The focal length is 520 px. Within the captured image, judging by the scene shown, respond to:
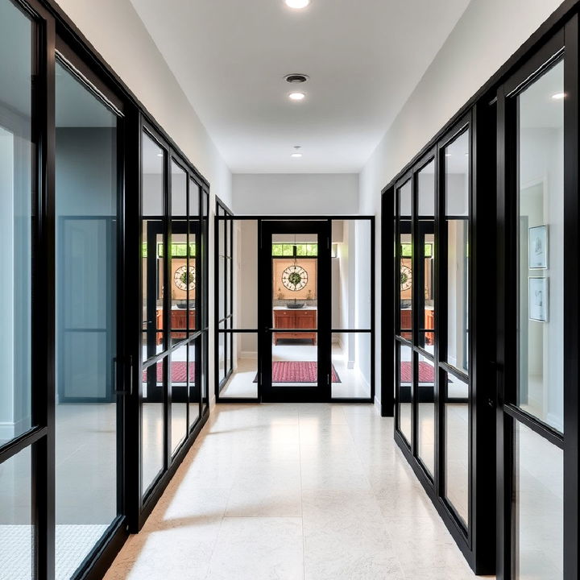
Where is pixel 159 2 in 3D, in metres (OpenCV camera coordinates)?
(-0.65, -1.43, 2.57)

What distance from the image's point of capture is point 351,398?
564cm

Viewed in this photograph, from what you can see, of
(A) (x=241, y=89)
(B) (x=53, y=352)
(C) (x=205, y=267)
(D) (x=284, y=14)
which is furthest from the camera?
(C) (x=205, y=267)

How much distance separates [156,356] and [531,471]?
2.07 meters

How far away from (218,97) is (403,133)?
1483mm

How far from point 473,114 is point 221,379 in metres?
4.04

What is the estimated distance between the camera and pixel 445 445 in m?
2.93

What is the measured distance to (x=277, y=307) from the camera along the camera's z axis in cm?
561

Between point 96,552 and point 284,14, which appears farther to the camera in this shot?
point 284,14

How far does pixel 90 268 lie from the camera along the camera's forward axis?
223cm

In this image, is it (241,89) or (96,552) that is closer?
(96,552)

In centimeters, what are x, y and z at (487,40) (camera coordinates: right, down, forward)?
(87, -110, 229)

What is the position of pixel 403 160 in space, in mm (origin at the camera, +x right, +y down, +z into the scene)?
(903, -1024, 4109)

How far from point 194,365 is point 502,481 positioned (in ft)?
9.04

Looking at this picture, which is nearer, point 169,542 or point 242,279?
point 169,542

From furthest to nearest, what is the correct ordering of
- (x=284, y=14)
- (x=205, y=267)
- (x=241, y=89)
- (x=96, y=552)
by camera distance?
(x=205, y=267) → (x=241, y=89) → (x=284, y=14) → (x=96, y=552)

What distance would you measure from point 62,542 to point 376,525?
5.25ft

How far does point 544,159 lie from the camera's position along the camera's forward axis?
1.77m

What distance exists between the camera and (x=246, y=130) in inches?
192

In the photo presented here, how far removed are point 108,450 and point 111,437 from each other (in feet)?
0.21

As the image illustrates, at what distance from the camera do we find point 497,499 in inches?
85.7

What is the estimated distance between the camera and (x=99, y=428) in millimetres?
2340

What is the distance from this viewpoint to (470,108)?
2.42 metres
